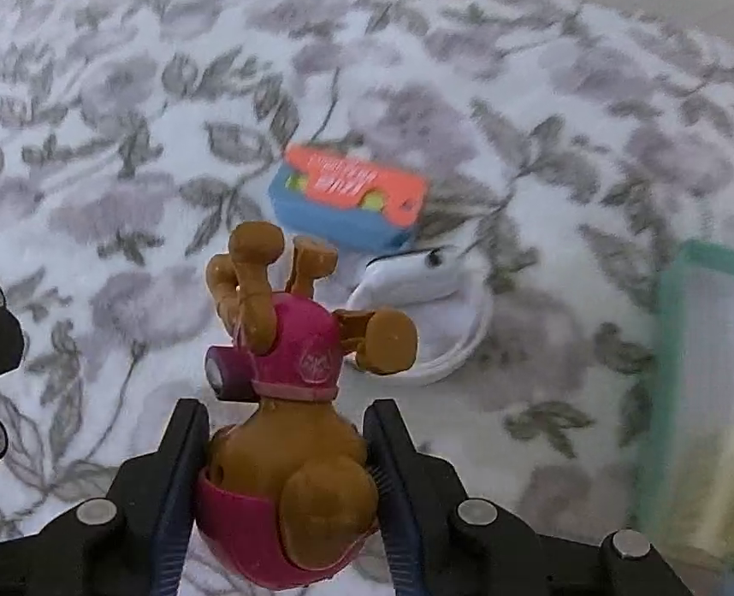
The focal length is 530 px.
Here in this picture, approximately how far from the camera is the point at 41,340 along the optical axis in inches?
8.73

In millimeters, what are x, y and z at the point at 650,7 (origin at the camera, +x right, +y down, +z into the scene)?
(242, -227, 335)

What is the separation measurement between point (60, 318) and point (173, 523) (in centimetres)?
19.4

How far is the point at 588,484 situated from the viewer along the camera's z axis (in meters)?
0.183

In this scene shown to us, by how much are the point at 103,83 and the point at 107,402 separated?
0.243 metres

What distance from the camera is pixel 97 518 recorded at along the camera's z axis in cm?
6.7

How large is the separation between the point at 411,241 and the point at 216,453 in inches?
6.29

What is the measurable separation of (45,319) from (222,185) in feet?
0.378

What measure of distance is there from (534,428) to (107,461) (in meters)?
0.174

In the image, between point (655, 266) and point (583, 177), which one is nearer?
point (655, 266)

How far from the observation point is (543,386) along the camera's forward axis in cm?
20.2

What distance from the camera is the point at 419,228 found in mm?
240

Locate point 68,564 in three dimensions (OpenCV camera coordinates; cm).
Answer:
(-3.9, 3.8, 5.7)

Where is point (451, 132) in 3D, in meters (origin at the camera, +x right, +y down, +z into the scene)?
(0.046, -0.086, 0.266)

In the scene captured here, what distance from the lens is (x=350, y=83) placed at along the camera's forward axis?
292 millimetres

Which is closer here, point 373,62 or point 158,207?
point 158,207

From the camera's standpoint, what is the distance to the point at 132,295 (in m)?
0.233

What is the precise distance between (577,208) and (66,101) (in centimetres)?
34.1

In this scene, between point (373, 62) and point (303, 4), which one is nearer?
point (373, 62)

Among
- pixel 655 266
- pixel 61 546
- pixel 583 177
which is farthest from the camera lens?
pixel 583 177

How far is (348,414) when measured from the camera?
0.202 m

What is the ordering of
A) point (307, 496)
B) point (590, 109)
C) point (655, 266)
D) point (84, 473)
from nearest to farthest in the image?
1. point (307, 496)
2. point (84, 473)
3. point (655, 266)
4. point (590, 109)

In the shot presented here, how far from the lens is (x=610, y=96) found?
0.907 feet
